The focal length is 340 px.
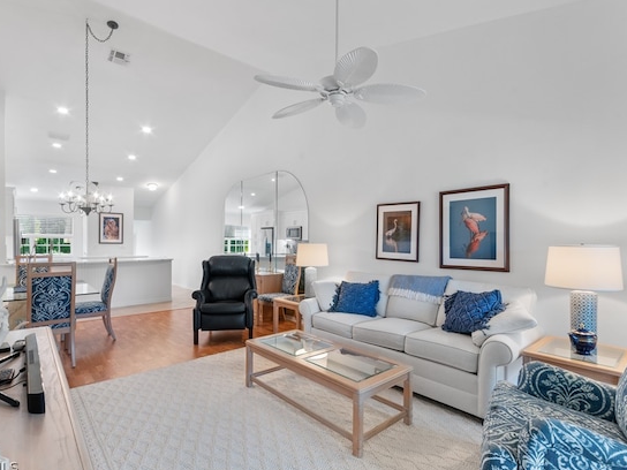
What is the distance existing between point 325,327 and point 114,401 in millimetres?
1908

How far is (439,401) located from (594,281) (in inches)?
52.8

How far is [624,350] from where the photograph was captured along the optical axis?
245 cm

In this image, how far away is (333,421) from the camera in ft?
7.79

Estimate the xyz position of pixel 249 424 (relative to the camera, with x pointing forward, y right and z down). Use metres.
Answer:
(2.30, -0.43, 1.27)

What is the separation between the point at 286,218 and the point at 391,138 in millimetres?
2130

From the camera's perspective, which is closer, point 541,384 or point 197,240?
point 541,384

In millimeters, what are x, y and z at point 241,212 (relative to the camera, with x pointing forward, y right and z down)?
(6330, -1344, -419)

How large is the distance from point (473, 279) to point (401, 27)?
2573 mm

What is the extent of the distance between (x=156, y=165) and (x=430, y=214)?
20.9ft

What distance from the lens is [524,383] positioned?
1.84 metres

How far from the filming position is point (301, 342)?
2.90 metres

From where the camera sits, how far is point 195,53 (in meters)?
4.58

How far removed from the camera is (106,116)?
5560mm

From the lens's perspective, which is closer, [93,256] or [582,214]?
[582,214]

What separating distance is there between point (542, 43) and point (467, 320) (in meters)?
2.42

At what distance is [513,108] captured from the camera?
312cm

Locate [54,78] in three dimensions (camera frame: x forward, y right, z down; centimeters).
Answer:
(459, -355, -214)

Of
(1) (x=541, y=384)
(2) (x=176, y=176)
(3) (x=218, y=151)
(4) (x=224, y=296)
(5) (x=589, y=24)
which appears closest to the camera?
(1) (x=541, y=384)

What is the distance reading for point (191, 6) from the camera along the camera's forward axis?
305cm

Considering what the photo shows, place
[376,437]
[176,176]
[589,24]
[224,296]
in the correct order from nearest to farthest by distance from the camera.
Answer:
[376,437] → [589,24] → [224,296] → [176,176]

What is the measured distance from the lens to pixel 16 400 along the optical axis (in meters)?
1.18

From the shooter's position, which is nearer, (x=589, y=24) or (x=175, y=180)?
(x=589, y=24)
